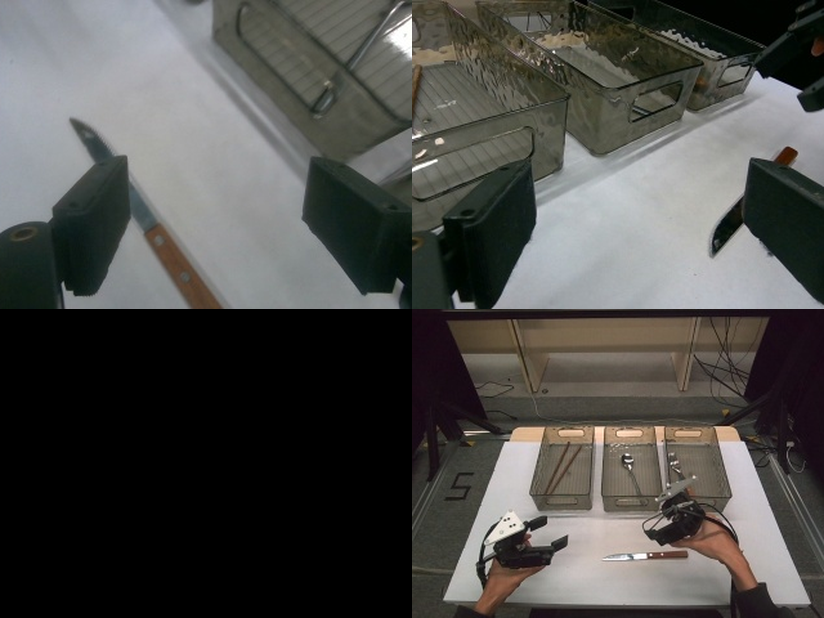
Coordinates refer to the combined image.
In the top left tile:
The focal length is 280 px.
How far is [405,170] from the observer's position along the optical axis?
200 mm

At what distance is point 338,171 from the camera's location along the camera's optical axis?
0.285 feet

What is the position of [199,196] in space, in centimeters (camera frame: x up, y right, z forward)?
(-2.9, -0.5, 19.6)

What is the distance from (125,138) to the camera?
20.9 cm

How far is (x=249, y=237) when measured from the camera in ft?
0.617

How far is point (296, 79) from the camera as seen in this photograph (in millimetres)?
178

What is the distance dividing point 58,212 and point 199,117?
159 mm

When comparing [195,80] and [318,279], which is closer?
[318,279]

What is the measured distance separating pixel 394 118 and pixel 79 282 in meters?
0.143

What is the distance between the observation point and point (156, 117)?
0.215 metres

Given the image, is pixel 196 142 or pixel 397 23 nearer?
pixel 196 142

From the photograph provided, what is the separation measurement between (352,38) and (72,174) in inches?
9.79

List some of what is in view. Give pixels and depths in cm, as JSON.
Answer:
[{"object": "knife", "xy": [138, 208], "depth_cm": 19.0}]

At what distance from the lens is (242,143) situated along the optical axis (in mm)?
209

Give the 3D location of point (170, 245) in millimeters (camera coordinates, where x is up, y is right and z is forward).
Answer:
(-60, -24, 184)

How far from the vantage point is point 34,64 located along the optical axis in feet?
0.750

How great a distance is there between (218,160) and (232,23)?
0.319 feet

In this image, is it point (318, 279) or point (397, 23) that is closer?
point (318, 279)
